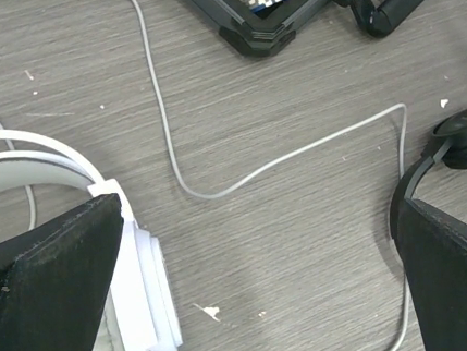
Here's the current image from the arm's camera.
(1) If horizontal pixel positions are counted from the image's right edge, is the bulky white-grey headphones seen at [136, 343]'s value larger or smaller than the gripper's?
Solution: Larger
(2) Which way does the case handle seen at [380, 19] travel if it's shoved outward, away from the photo's middle, left or right?
Solution: Right
(3) Which half of the picture would contain the bulky white-grey headphones seen at [136, 343], left or right, after a flip that keeps the top and bottom edges where they are?
Solution: Right
(4) In a sideways sweep starting at the far right edge of the camera view, does the gripper line up with the case handle seen at [380, 19] before or after its current spot?
Solution: Before
